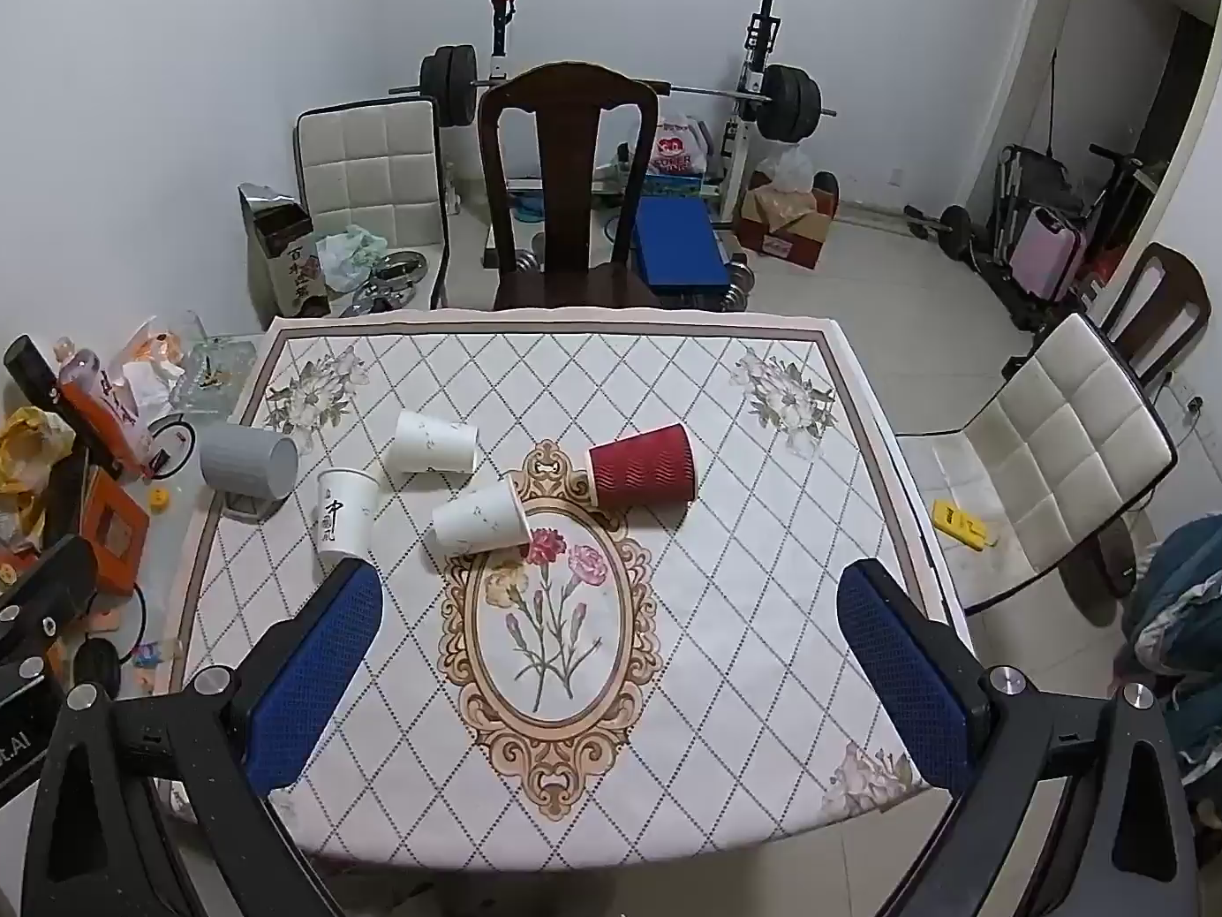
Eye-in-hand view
1. Is the red ribbed cup @ column 642, row 467 small enough across to fit a 20 centimetres opening? True or false?
True
2. Find the distance between the table @ column 702, row 733 and the camera.
44.0 centimetres from the camera.
